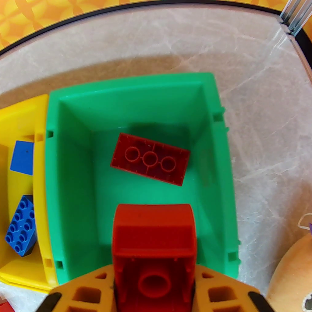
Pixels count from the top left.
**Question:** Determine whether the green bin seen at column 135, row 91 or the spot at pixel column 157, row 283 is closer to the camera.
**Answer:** The spot at pixel column 157, row 283.

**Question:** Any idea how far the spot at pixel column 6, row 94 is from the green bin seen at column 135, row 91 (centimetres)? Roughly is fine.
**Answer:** Approx. 23 centimetres.

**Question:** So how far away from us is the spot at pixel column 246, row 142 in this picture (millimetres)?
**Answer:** Approx. 201 millimetres.

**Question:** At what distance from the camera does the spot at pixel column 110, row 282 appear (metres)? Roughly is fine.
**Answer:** Approx. 0.07 metres.

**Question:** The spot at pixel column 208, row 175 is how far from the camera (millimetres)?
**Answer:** Approx. 142 millimetres.

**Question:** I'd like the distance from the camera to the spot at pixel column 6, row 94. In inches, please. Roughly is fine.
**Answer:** Approx. 9 inches.

